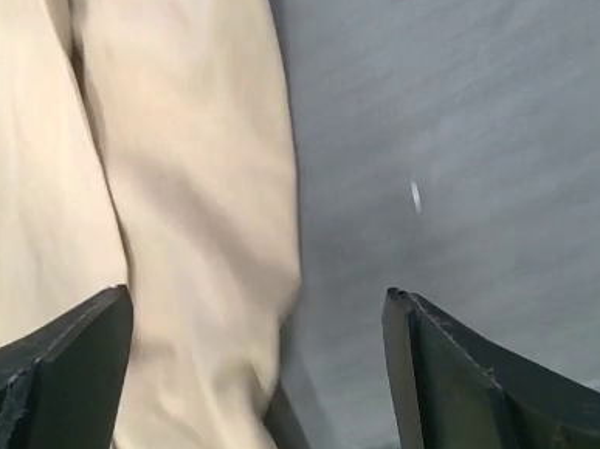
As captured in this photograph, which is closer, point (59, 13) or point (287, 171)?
point (287, 171)

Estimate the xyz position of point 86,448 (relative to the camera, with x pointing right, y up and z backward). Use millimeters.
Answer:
(-41, -43, -113)

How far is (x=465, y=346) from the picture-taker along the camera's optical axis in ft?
0.350

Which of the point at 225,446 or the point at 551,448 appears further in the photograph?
the point at 225,446

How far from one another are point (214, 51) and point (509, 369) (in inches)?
7.62

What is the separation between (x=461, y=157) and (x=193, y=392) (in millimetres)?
160

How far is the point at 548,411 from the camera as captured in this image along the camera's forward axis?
7.7cm

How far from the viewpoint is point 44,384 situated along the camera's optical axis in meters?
0.092

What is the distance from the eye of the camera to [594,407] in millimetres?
80

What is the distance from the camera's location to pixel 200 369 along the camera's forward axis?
278 mm

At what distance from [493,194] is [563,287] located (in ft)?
0.142

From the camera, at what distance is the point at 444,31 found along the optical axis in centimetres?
24.2

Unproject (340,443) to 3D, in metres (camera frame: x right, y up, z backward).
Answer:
(0.018, -0.097, -0.267)

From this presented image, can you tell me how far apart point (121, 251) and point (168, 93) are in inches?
3.14

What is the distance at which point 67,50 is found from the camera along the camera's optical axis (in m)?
0.294

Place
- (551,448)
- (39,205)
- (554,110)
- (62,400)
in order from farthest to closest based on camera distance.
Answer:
(39,205) > (554,110) > (62,400) > (551,448)

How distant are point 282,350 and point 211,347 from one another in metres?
0.033

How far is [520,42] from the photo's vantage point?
23.2 cm

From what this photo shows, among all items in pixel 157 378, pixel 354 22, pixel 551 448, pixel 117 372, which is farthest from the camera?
pixel 157 378

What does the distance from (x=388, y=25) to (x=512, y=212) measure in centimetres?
9.0

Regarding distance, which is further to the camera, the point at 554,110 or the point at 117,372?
the point at 554,110

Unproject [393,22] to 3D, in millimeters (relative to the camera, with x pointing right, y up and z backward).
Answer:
(37, 81, -248)

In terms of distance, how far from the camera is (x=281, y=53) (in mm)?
262
